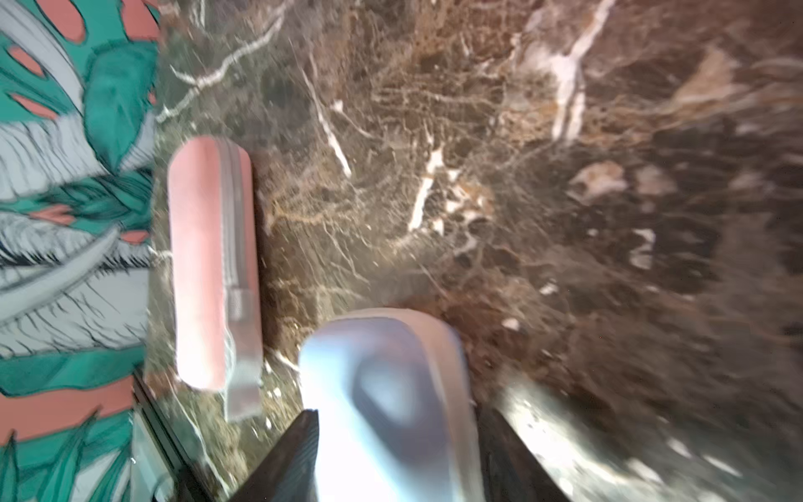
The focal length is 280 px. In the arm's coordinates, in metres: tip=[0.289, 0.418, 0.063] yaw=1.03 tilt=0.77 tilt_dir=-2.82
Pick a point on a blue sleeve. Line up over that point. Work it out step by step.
Blue sleeve: pixel (391, 382)
Going straight down, the gripper lands at: (402, 416)
Gap right in the picture: about -0.004 m
Gap up in the picture: about 0.009 m
Picture right, in the arm's axes = (cos(yaw), sin(yaw)) = (cos(1.03), sin(1.03)) = (0.515, 0.857)
Picture up, in the arm's axes = (-sin(yaw), cos(yaw)) = (-0.857, 0.515)
Move = gap right * picture right + gap up * picture up = -0.004 * (0.515, 0.857) + 0.009 * (-0.857, 0.515) = (-0.010, 0.001) m
New position = tip + move = (0.289, 0.418) + (-0.010, 0.001) = (0.279, 0.419) m
Length of the move = sqrt((-0.010)^2 + 0.001^2) = 0.010 m
Lined up before moving (within 0.02 m)? 0.010 < 0.02, so yes
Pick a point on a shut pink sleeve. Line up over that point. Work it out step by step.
Shut pink sleeve: pixel (199, 260)
Going straight down, the gripper lands at: (402, 416)
Gap right in the picture: about -0.171 m
Gap up in the picture: about 0.049 m
Picture right, in the arm's axes = (cos(yaw), sin(yaw)) = (cos(1.03), sin(1.03)) = (0.515, 0.857)
Picture up, in the arm's axes = (-sin(yaw), cos(yaw)) = (-0.857, 0.515)
Move = gap right * picture right + gap up * picture up = -0.171 * (0.515, 0.857) + 0.049 * (-0.857, 0.515) = (-0.130, -0.121) m
New position = tip + move = (0.289, 0.418) + (-0.130, -0.121) = (0.159, 0.297) m
Length of the move = sqrt((-0.130)^2 + (-0.121)^2) = 0.178 m
Lined up before moving (within 0.02 m)? 0.178 >= 0.02, so no
